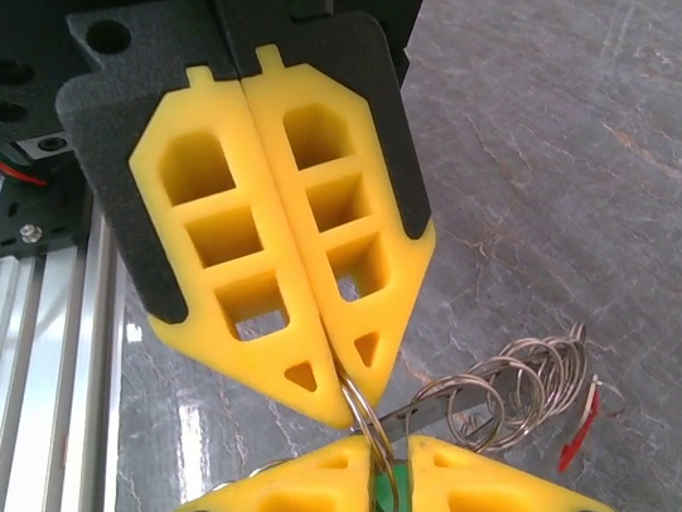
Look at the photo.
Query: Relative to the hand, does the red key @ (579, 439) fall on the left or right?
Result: Right.
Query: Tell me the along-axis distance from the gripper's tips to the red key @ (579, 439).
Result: 12.2 cm.
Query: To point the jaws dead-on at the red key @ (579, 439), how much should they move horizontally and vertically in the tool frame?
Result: 9.5 cm to the right, 11.5 cm down.
